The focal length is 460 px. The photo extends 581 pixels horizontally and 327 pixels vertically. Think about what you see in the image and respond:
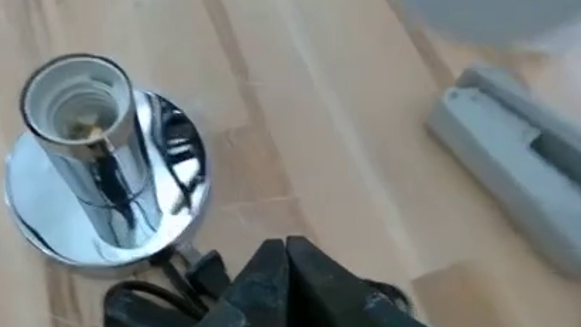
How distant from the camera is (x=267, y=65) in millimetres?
278

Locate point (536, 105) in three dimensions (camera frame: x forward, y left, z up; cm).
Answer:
(25.2, -12.6, 2.9)

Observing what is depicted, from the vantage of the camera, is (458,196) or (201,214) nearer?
(201,214)

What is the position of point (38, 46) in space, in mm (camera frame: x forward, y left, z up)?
(259, 147, 69)

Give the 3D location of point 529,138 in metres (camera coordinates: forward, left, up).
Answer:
(0.250, -0.122, 0.013)

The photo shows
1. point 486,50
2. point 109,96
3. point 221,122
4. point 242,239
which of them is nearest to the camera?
point 109,96

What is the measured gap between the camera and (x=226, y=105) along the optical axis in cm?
26.1

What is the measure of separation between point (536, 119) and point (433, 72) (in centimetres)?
6.7

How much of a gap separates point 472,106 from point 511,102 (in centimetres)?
2.0

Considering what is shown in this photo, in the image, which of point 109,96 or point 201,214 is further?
point 201,214

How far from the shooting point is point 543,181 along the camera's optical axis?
24.0cm

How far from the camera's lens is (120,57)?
0.868ft

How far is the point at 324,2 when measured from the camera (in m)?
0.308

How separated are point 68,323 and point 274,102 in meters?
0.157

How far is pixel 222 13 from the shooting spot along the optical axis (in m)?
0.291

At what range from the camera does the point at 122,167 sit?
186mm

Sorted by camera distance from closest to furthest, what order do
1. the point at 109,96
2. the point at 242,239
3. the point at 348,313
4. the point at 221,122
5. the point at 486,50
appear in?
the point at 348,313 < the point at 109,96 < the point at 242,239 < the point at 221,122 < the point at 486,50

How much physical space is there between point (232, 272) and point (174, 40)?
0.475 feet

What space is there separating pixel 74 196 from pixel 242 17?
153 millimetres

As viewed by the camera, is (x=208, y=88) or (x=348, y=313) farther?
(x=208, y=88)

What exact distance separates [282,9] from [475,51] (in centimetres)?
12.6

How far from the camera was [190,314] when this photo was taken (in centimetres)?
19.0

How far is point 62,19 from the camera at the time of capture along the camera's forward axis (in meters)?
0.270
